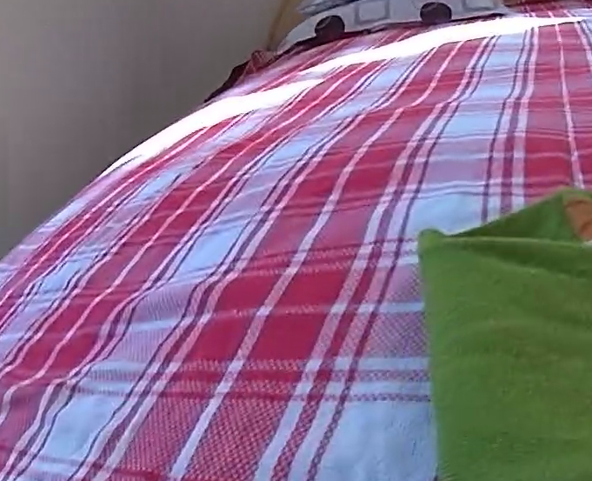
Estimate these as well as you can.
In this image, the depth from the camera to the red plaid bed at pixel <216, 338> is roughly 272 millimeters.
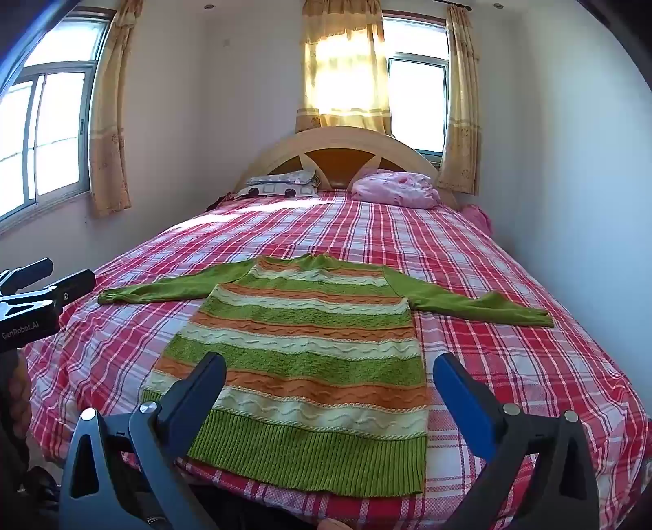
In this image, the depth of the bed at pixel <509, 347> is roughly 353 millimeters.
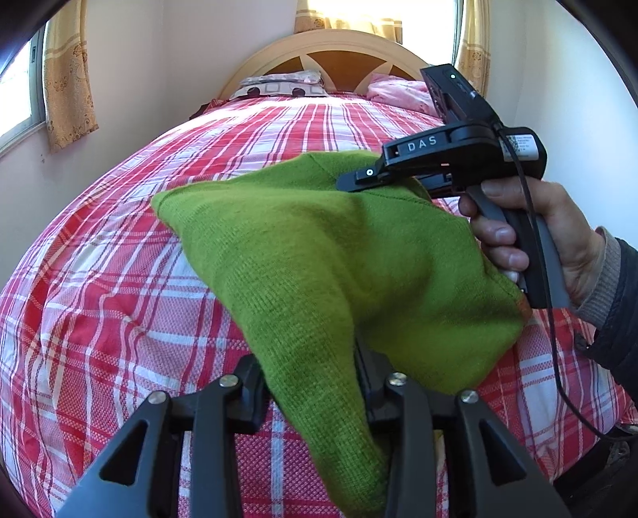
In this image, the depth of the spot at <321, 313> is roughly 90 millimeters.
